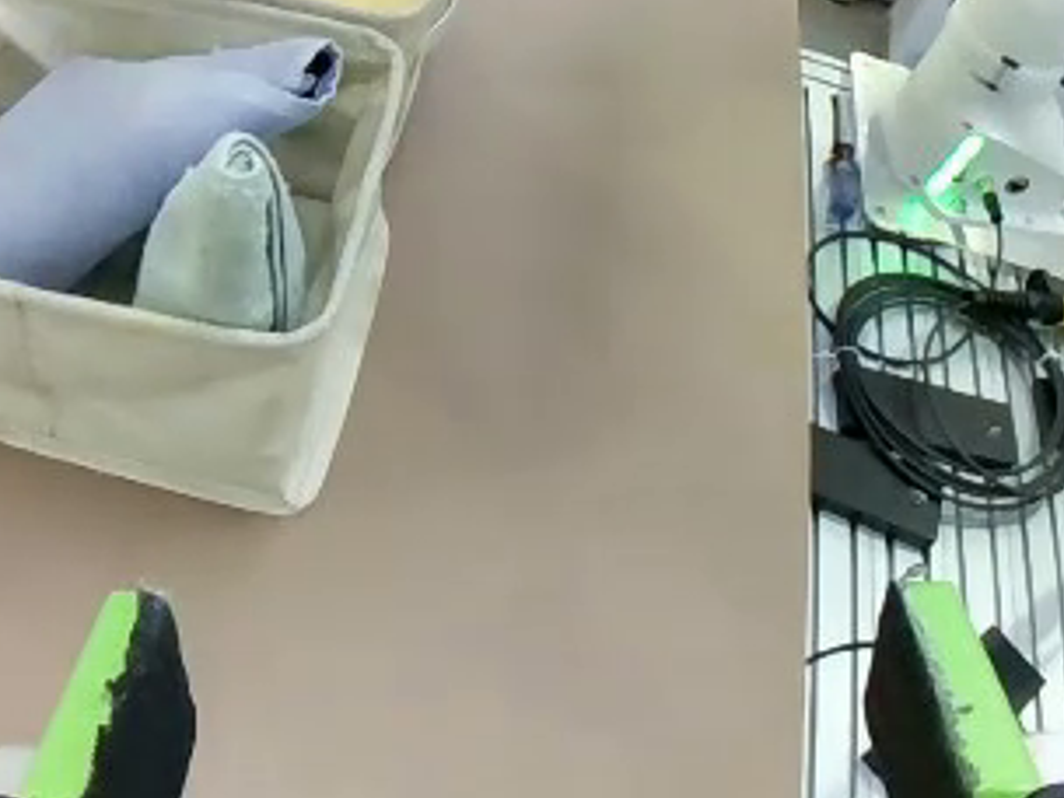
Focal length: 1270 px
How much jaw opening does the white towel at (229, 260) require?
6.1 cm
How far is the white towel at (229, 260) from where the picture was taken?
51.2 cm
